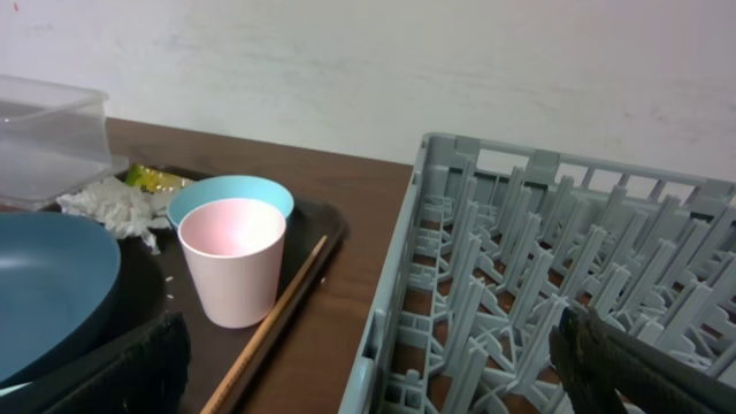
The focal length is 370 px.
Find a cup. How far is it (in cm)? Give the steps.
Pixel: (234, 228)
Edge pixels: (222, 200), (261, 318)
Span in the image = √((261 - 222)² + (318 - 200)²) = 124 px
Real span ≈ 9.8 cm
Distance from the camera = focal length · real span / span in the image = 370 · 9.8 / 124 = 29.2 cm
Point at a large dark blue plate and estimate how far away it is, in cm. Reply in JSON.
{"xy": [60, 251], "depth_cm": 32.3}
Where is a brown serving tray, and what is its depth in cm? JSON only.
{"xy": [315, 220], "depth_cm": 43.3}
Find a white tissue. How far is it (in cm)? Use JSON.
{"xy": [129, 208], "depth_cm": 37.2}
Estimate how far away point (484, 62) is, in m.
0.530
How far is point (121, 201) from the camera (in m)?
0.375
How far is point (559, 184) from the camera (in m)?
0.441
